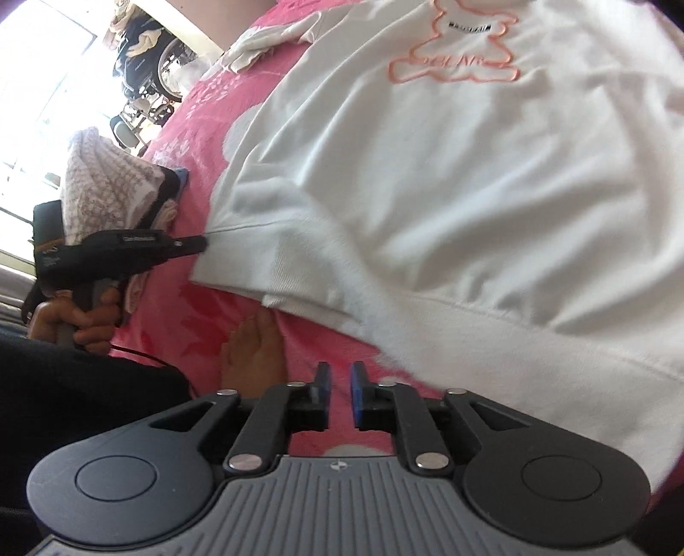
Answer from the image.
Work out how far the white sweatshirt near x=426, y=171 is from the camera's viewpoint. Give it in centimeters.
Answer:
21.4 cm
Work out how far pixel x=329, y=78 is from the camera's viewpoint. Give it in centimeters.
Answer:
27.3 cm
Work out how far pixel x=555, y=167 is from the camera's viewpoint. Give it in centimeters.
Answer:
16.0 cm
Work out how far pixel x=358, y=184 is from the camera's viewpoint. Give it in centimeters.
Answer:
24.0 cm
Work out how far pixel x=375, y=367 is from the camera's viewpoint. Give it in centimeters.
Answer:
20.2 cm
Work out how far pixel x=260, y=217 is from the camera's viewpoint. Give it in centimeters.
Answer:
27.9 cm
